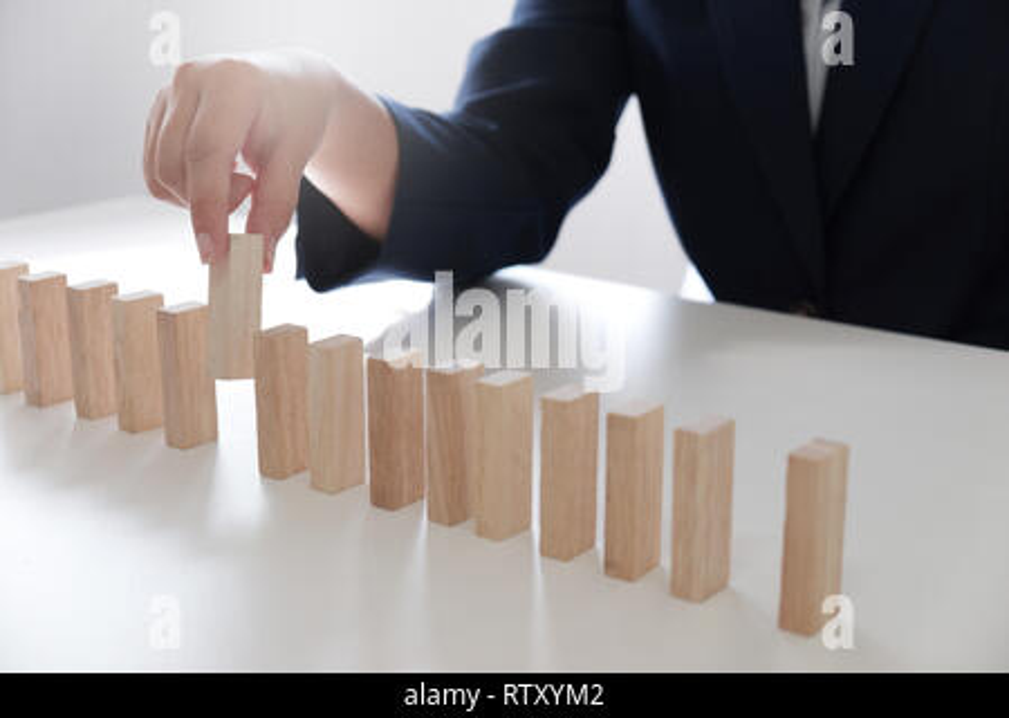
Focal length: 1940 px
Q1. Please give distance of the block being held by hand at pixel (236,308) from the surface at (581,530).
A1. 0.215 m

Q2. Please give distance of the surface at (489,595) from the wooden block at pixel (812,535).
A2. 0.135 m

Q3. Please give distance of the surface at (310,209) from the surface at (790,10).
A3. 0.345 m

